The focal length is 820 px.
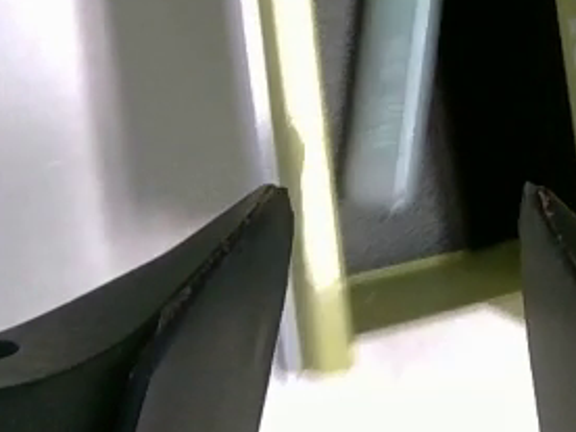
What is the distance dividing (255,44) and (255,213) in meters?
0.095

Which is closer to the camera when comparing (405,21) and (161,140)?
(405,21)

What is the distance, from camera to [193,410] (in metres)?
0.097

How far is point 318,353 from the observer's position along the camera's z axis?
22.6 cm

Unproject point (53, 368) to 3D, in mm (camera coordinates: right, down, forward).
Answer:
(-19, 12, 75)

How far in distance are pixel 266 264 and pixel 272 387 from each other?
10.01 inches

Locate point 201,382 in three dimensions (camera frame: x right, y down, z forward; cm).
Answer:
(-0.9, 1.9, 10.0)

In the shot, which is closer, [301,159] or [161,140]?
[301,159]

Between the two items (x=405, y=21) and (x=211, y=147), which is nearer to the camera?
(x=405, y=21)

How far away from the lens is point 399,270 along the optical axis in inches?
11.42

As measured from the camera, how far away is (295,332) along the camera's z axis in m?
0.227

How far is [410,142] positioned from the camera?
27.1cm

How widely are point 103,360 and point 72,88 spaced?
27.1cm

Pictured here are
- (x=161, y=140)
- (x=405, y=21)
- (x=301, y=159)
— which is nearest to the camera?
(x=301, y=159)

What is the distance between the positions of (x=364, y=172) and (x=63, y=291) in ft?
0.454

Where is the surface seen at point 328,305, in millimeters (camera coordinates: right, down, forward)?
(11, 24, 224)

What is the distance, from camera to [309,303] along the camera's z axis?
0.224 m

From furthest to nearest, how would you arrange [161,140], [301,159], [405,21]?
[161,140] → [405,21] → [301,159]

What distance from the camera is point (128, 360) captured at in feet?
0.261

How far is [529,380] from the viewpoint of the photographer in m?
0.413

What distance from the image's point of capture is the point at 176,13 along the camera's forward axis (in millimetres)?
340

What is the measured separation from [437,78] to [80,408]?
9.14 inches

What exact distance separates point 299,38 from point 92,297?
12.7 cm
